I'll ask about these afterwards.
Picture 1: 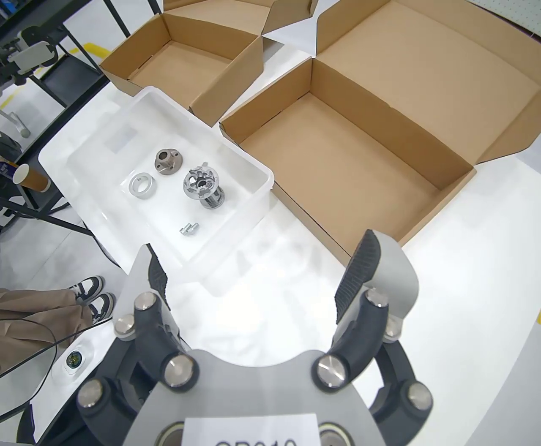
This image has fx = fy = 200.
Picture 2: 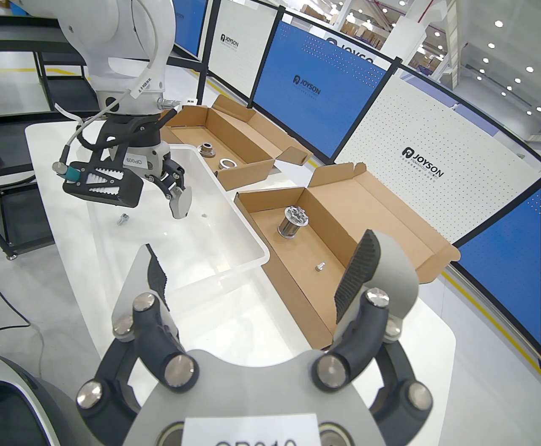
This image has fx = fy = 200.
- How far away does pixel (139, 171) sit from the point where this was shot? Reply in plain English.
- 11.4 in, roughly.
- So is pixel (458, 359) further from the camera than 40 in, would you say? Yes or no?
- Yes
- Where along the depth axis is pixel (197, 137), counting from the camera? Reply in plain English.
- About 25.0 in from the camera.
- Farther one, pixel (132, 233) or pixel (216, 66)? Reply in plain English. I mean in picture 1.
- Pixel (216, 66) is the more distant one.
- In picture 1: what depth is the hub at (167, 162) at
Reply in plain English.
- Maybe 15.1 in.
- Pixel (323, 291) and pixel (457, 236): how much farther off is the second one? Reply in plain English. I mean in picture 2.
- 48.0 in more distance.
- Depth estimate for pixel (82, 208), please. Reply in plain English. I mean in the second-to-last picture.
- I'd estimate 15.6 in.
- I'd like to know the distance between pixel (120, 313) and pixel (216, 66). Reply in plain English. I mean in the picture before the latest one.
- approx 22.6 in
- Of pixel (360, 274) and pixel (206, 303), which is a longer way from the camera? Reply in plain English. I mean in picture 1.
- My answer is pixel (206, 303).
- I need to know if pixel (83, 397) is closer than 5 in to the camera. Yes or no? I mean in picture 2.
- Yes
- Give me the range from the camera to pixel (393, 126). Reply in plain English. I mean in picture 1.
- The depth is 12.6 in.
